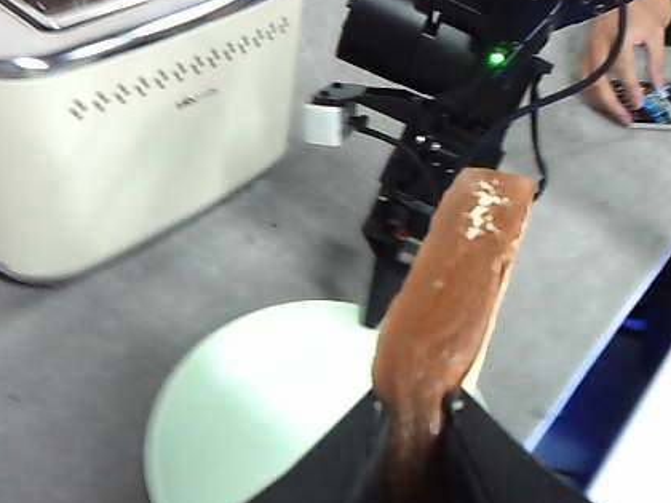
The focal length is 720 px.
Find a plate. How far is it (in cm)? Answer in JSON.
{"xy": [253, 407], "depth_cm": 44.8}
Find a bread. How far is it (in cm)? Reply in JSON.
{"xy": [443, 289], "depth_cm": 12.5}
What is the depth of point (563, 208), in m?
0.662
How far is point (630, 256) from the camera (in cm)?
63.7
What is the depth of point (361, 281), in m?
0.549
